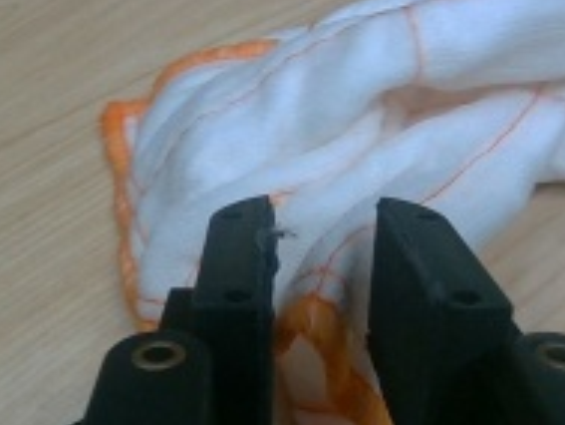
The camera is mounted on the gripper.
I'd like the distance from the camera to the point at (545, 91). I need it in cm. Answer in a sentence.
Looking through the camera, the point at (545, 91) is about 15.2 centimetres away.
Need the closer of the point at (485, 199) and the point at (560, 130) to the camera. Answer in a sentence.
Comparing how far the point at (485, 199) and the point at (560, 130) are from the camera, the nearer is the point at (485, 199).
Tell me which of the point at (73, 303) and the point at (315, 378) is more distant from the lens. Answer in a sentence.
In this photo, of the point at (73, 303) and the point at (315, 378), the more distant one is the point at (73, 303).
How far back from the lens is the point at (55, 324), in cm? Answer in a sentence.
The point at (55, 324) is at a depth of 16.0 centimetres.
